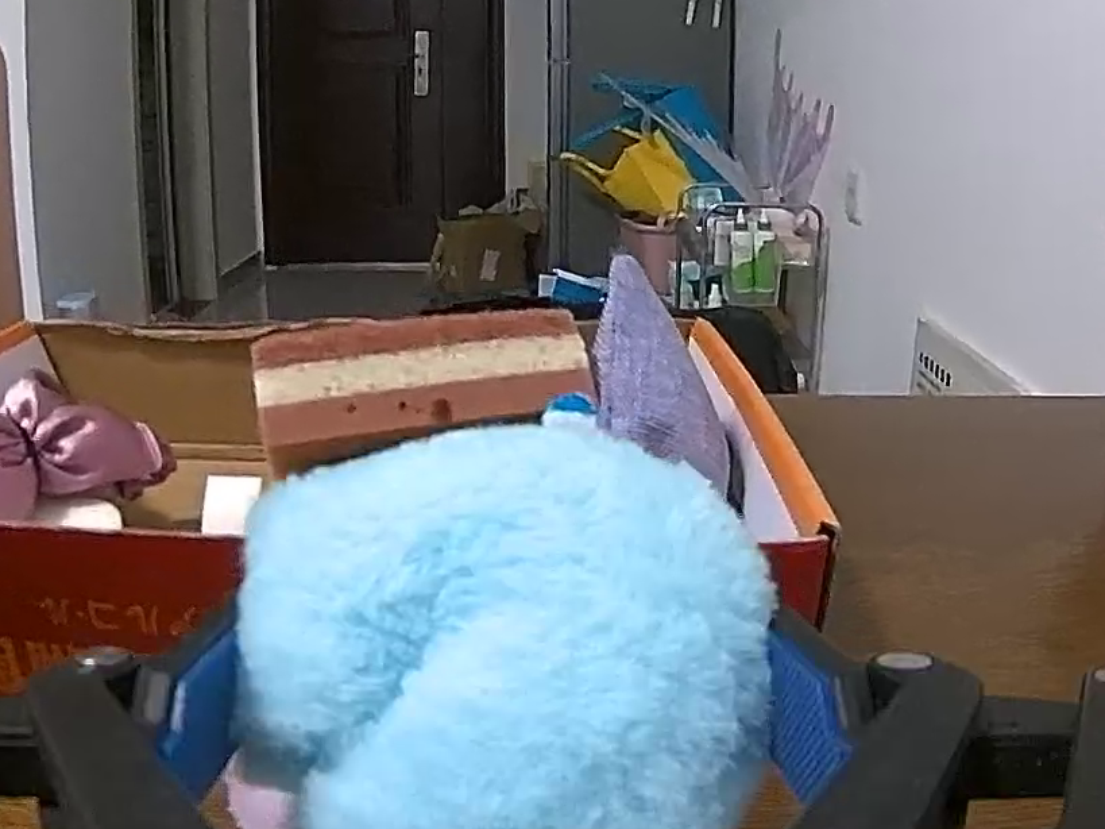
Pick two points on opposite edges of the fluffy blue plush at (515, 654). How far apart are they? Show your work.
Actual size ≈ 6.4 cm
Edge pixels: (242, 654), (765, 654)
Size in the image = 765 − 242 = 523 px
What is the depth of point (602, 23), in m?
2.834
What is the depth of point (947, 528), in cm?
39.7
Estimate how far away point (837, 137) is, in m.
1.855
